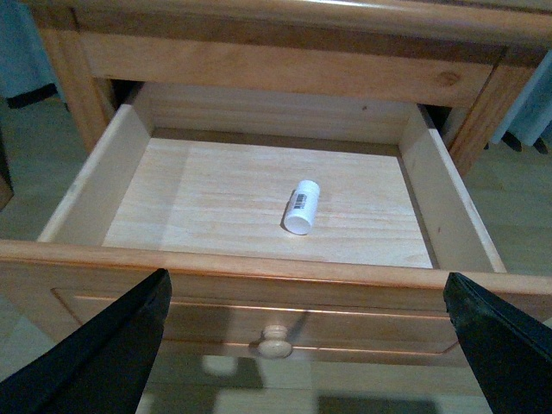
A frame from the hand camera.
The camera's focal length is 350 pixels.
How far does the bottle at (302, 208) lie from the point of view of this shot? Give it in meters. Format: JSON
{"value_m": 0.348}
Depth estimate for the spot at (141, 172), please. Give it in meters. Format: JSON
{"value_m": 0.399}
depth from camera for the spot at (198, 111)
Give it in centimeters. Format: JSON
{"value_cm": 43.4}
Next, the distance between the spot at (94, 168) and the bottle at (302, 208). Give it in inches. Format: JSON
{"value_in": 7.7}
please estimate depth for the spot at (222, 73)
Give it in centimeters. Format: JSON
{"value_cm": 32.0}
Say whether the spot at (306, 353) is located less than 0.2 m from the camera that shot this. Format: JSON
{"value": false}
